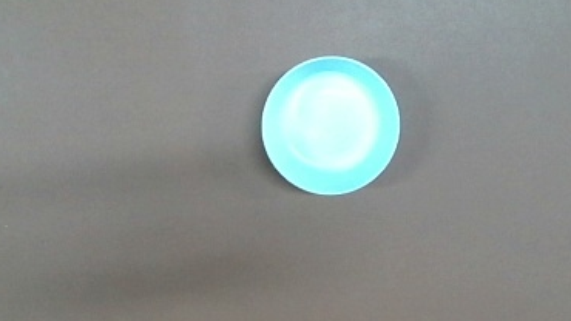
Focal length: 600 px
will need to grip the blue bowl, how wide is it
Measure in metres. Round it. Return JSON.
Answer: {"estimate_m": 0.12}
